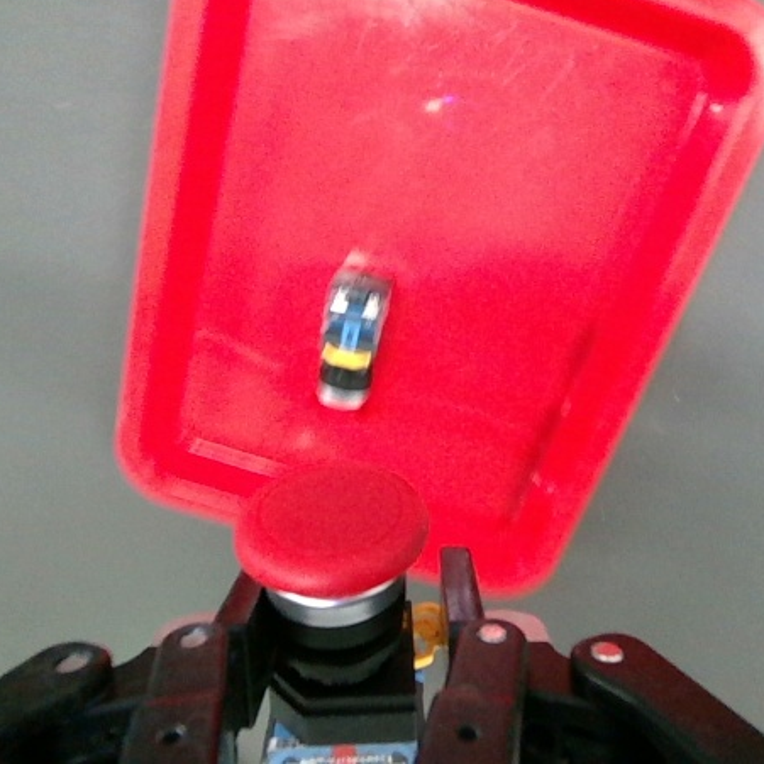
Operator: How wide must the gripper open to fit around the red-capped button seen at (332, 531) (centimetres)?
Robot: 3.5cm
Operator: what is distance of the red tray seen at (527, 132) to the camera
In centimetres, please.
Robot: 32.2cm
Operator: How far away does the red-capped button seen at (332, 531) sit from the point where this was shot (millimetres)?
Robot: 117mm
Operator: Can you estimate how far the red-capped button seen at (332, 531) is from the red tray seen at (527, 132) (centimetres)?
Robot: 26.1cm
